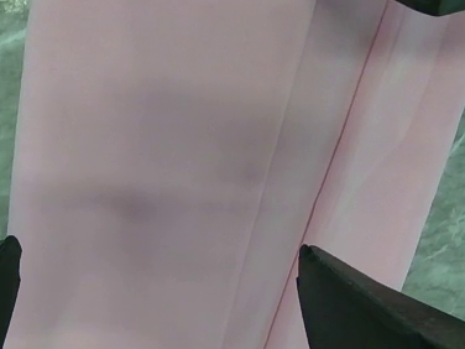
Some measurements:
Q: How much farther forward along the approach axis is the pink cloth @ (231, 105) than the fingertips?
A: 11.5 centimeters
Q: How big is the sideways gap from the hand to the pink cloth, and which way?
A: right 3.3 centimeters
